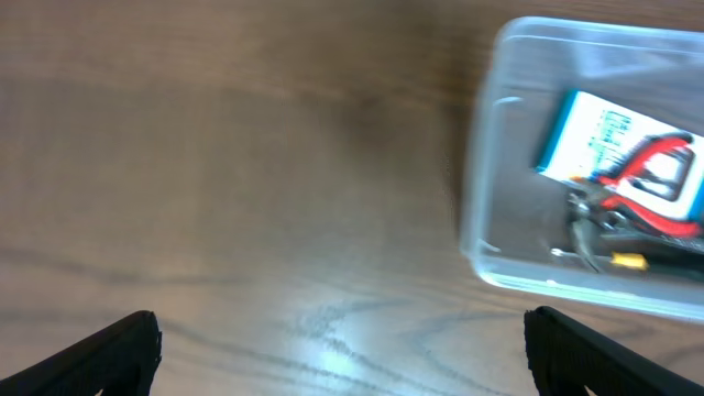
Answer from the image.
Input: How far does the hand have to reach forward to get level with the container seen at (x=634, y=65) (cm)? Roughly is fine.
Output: 26 centimeters.
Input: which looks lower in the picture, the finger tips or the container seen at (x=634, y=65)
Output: The finger tips are lower in the picture.
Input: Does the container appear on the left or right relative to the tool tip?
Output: I'd say right.
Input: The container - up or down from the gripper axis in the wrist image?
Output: Go up.
